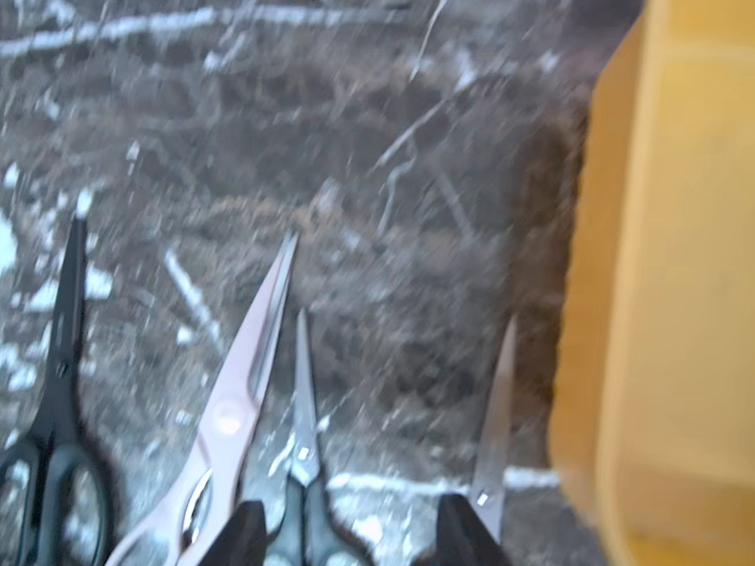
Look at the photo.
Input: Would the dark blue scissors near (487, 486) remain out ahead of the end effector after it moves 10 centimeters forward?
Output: Nope.
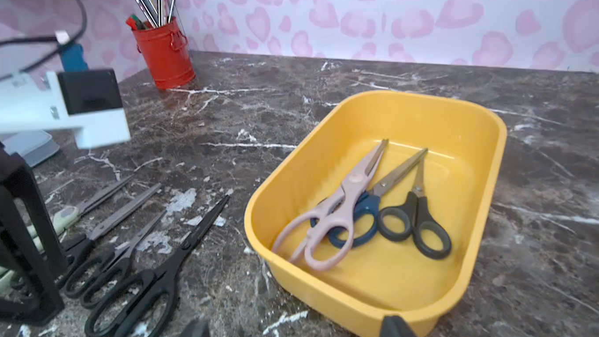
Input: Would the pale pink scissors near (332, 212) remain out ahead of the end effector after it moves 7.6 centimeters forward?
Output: Yep.
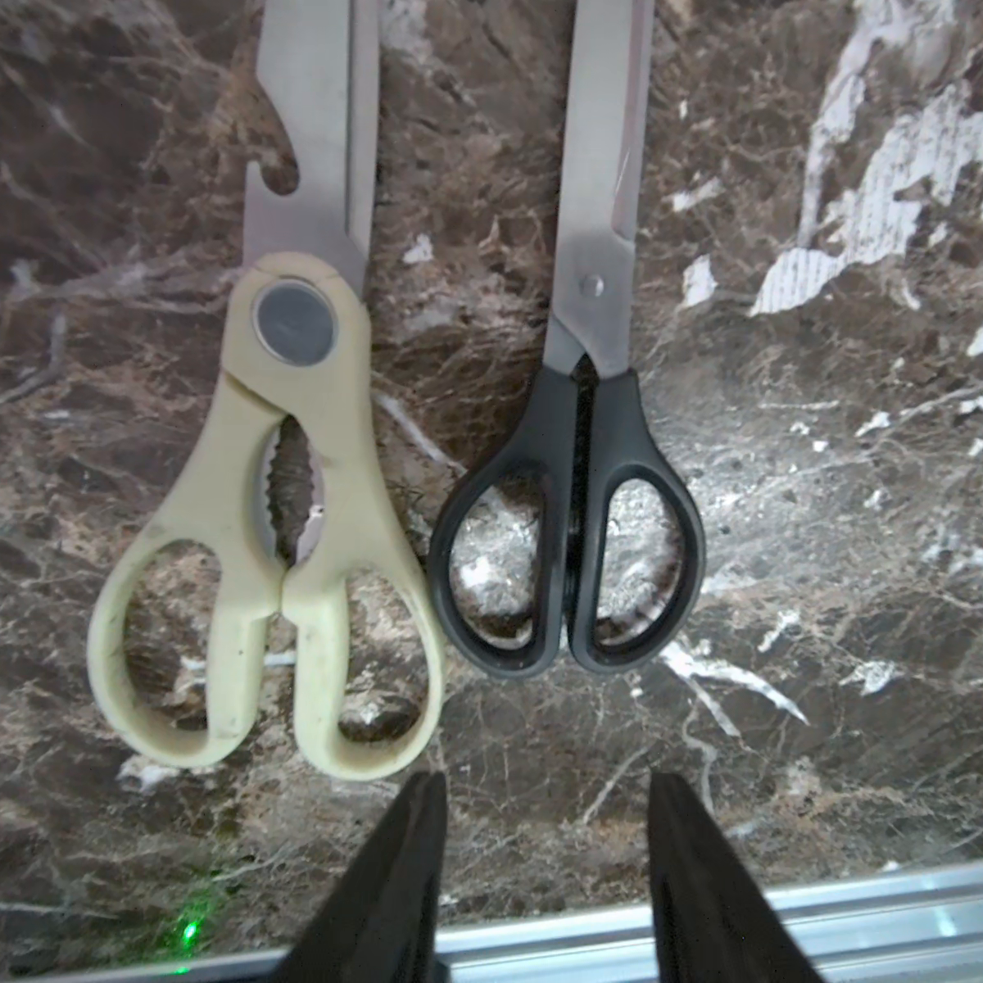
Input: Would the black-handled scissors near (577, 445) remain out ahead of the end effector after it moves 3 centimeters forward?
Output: Yep.
